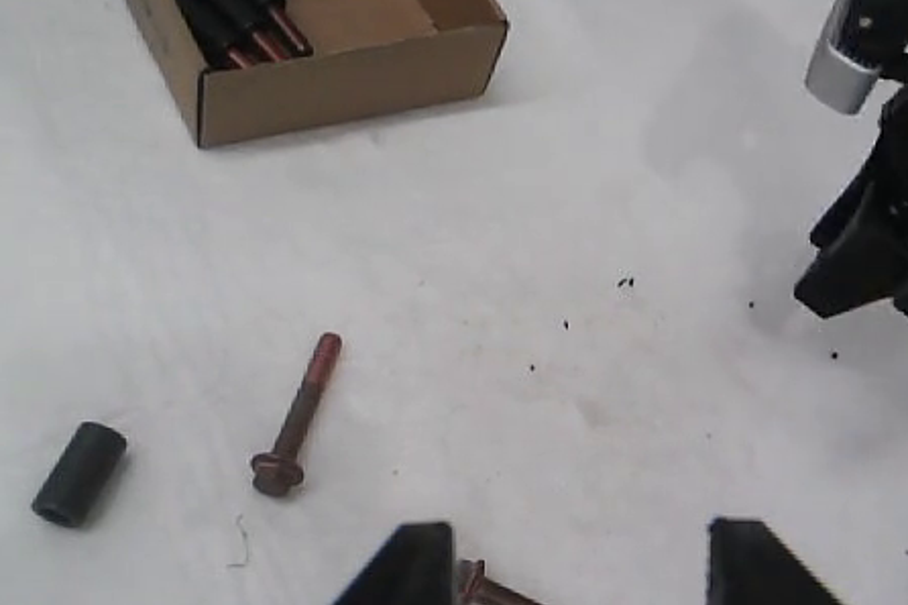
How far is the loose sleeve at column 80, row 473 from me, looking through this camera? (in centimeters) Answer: 35.3 cm.
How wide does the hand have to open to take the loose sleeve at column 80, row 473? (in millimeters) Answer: 18 mm.
